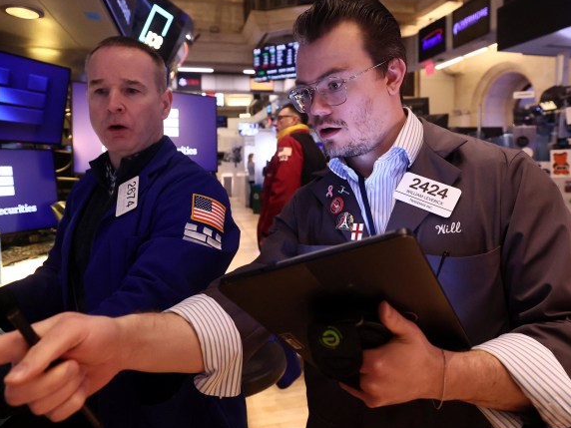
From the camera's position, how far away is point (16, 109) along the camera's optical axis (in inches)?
84.7

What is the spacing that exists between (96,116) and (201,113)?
1.86m

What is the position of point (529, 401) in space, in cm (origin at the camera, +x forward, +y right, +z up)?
(74, 40, -31)

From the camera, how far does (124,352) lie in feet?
2.07

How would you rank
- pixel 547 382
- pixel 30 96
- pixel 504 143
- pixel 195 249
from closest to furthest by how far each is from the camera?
pixel 547 382 < pixel 195 249 < pixel 30 96 < pixel 504 143

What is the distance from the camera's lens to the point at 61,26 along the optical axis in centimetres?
242

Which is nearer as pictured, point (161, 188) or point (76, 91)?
point (161, 188)

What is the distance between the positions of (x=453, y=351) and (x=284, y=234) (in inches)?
22.3

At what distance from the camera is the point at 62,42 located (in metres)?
2.71

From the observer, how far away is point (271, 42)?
11.0 metres

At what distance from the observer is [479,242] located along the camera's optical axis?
0.95m

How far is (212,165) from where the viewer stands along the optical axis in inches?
131

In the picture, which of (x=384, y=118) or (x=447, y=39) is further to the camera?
(x=447, y=39)

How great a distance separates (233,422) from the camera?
47.6 inches

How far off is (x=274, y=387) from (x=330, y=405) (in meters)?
1.92

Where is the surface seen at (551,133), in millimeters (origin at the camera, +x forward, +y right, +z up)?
(4059, 2378, 728)

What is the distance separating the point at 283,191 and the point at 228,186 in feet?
40.0

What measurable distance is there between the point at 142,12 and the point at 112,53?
2386mm

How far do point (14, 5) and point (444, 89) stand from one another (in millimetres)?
11952

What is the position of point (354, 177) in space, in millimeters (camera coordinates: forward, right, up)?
(1130, 178, 96)

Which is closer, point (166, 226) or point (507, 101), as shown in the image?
point (166, 226)

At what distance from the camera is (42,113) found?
7.55ft

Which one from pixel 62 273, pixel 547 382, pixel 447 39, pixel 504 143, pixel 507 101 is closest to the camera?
pixel 547 382
